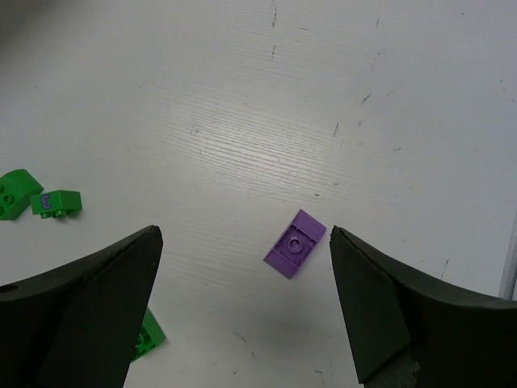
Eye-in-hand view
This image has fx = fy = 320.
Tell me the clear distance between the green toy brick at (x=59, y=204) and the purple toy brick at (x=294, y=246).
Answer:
About 0.196 m.
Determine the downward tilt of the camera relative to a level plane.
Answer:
About 85 degrees.
